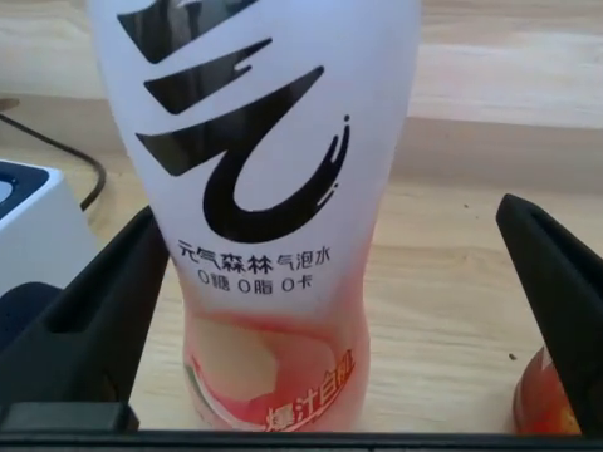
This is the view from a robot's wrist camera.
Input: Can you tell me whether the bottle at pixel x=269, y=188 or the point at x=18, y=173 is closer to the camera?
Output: the bottle at pixel x=269, y=188
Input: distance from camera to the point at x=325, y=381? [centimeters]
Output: 10.8 cm
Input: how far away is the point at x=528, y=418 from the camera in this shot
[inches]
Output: 5.8 in
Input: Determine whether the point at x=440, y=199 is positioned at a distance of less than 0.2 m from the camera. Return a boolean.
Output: false
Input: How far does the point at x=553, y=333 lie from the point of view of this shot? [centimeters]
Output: 9.2 cm
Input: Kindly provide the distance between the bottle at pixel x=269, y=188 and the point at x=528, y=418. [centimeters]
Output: 14.2 cm
